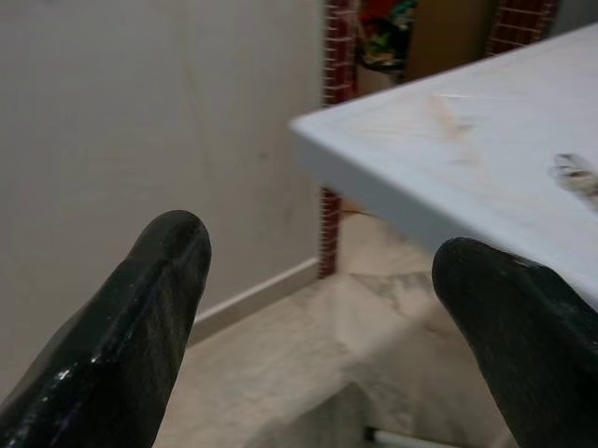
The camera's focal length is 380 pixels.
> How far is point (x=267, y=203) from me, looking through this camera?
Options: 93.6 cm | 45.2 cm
93.6 cm
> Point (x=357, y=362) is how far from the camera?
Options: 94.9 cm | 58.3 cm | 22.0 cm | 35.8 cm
94.9 cm
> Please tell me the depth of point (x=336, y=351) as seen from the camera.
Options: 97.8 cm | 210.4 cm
97.8 cm
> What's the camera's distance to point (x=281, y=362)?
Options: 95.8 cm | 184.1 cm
95.8 cm
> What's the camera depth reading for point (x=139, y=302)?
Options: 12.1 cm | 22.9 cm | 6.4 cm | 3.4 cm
6.4 cm
